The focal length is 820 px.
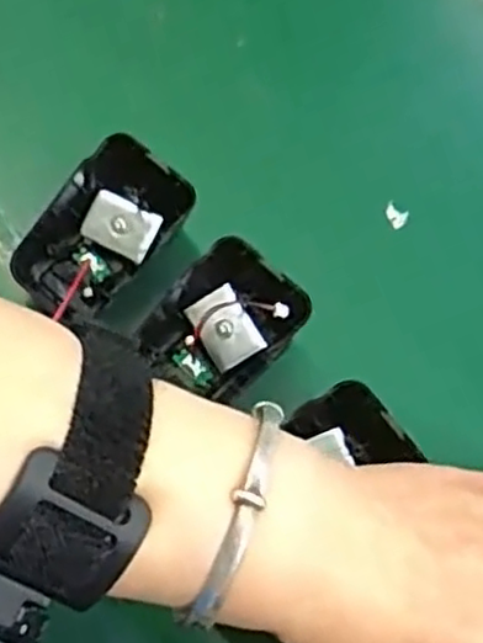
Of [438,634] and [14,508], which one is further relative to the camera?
[438,634]

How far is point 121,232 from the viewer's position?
1.040 feet

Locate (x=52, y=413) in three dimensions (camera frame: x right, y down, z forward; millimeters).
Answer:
(-44, 21, 186)

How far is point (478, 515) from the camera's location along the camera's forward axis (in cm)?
24.4

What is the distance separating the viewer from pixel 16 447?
0.180 metres

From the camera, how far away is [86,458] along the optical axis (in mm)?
186

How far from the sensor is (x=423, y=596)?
0.728 ft

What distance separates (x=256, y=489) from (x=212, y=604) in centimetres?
3.2

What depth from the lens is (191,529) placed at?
20.0cm

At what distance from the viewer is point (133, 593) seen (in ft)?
0.667

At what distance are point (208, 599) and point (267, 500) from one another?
2.9 centimetres

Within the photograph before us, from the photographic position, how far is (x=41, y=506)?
18.1cm

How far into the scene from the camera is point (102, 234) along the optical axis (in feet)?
1.039

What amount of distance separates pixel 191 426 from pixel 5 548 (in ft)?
0.183

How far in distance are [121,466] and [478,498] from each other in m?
0.114

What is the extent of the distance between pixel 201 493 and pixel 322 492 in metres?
0.036

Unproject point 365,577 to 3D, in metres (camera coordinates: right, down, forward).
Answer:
(0.031, 0.066, 0.217)

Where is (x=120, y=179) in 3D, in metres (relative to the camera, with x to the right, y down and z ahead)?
(-0.047, -0.055, 0.314)

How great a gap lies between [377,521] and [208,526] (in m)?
0.051
